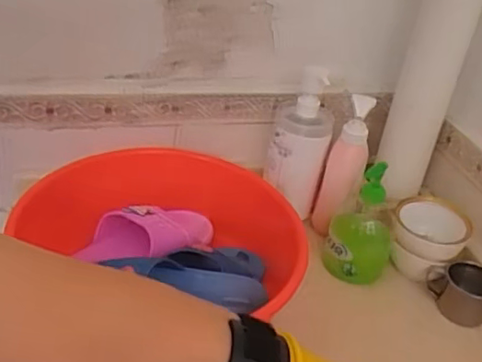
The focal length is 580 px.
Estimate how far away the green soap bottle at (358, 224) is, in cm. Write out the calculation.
Endpoints: (369, 165), (369, 284)
Actual size ≈ 15.6 cm
Size in pixels = 284 - 165 = 119 px
Depth = focal length × actual size / size in pixels = 580 × 15.6 / 119 = 76.0 cm
